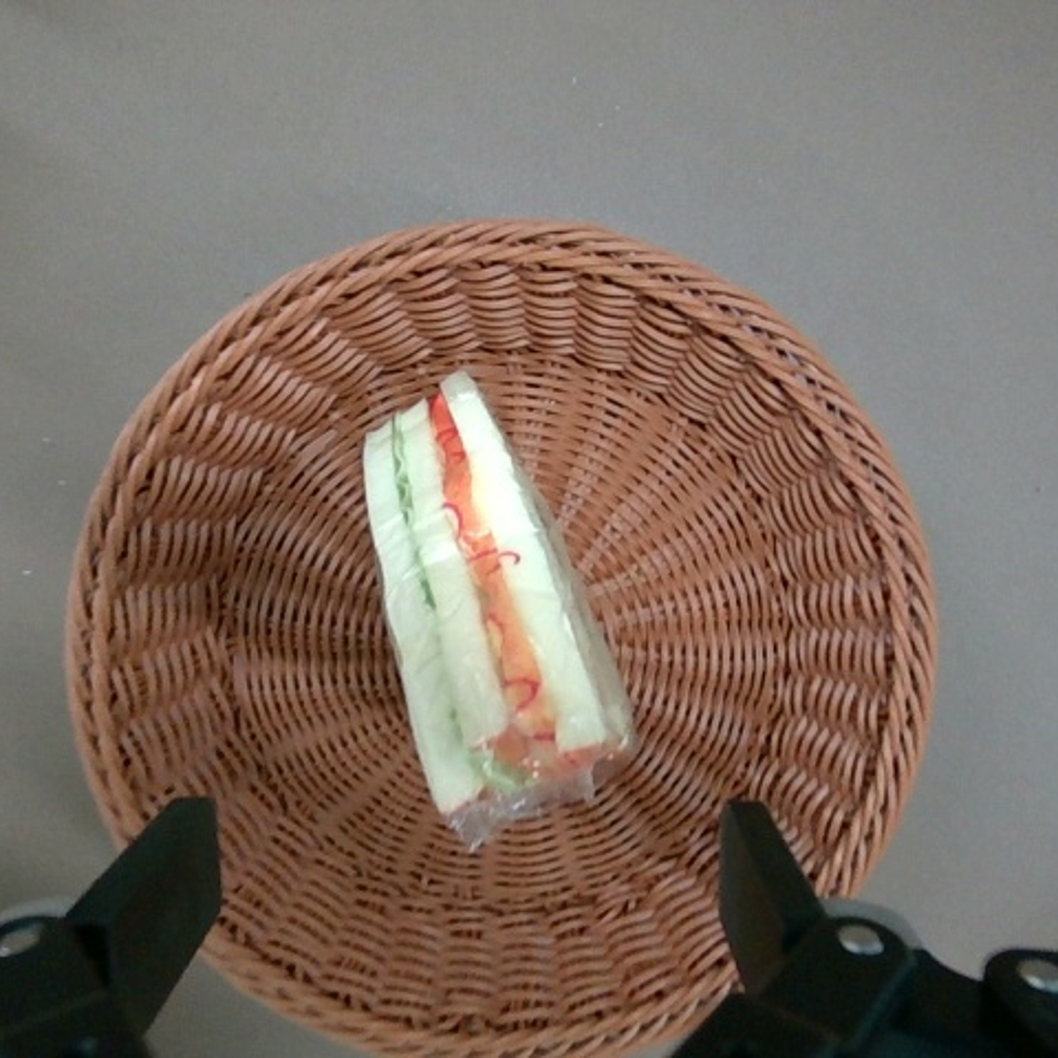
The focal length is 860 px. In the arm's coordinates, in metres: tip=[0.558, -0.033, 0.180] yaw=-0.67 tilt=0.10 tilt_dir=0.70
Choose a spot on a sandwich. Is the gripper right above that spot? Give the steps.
Sandwich: at (490, 607)
Where the gripper would land: (485, 738)
Error right in the picture ≈ 0.001 m
Error up in the picture ≈ 0.029 m
Picture right, in the arm's axes = (cos(yaw), sin(yaw)) = (cos(-0.67), sin(-0.67)) = (0.784, -0.621)
Picture up, in the arm's axes = (-sin(yaw), cos(yaw)) = (0.621, 0.784)
Move = error right * picture right + error up * picture up = 0.001 * (0.784, -0.621) + 0.029 * (0.621, 0.784) = (0.019, 0.022) m
Target = tip + move = (0.558, -0.033) + (0.019, 0.022) = (0.577, -0.011) m
Length of the move = sqrt(0.019^2 + 0.022^2) = 0.029 m
Lined up (within 0.02 m)? 0.029 >= 0.02, so no
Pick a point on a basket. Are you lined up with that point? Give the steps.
Basket: at (754, 549)
Where the gripper would land: (485, 738)
Error right in the picture ≈ 0.099 m
Error up in the picture ≈ 0.036 m
Picture right, in the arm's axes = (cos(yaw), sin(yaw)) = (cos(-0.67), sin(-0.67)) = (0.784, -0.621)
Picture up, in the arm's axes = (-sin(yaw), cos(yaw)) = (0.621, 0.784)
Move = error right * picture right + error up * picture up = 0.099 * (0.784, -0.621) + 0.036 * (0.621, 0.784) = (0.100, -0.033) m
Target = tip + move = (0.558, -0.033) + (0.100, -0.033) = (0.658, -0.066) m
Length of the move = sqrt(0.100^2 + (-0.033)^2) = 0.105 m
Lined up (within 0.02 m)? 0.105 >= 0.02, so no
